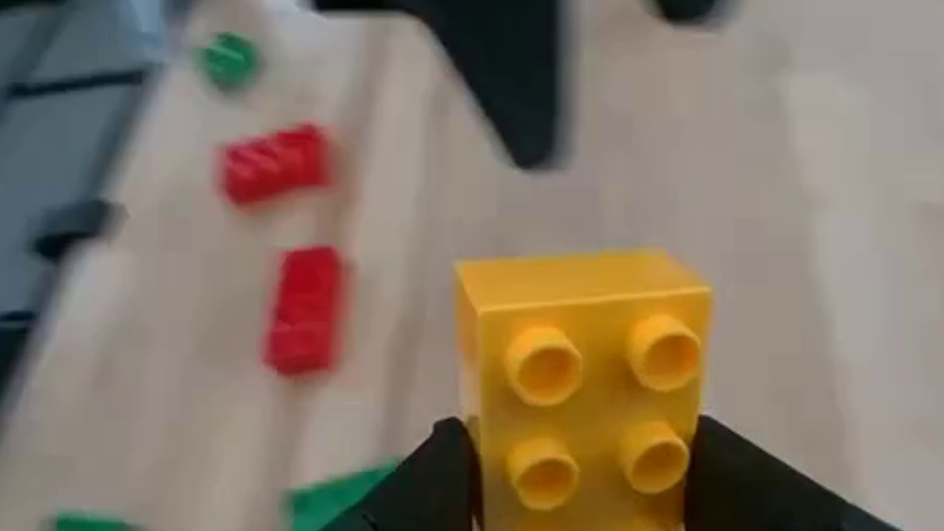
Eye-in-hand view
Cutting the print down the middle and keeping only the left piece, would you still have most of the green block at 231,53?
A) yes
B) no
A
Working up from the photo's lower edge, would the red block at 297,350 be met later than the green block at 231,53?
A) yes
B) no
B
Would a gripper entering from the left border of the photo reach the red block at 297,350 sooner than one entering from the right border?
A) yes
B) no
A
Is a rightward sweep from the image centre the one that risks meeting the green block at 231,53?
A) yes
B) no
B
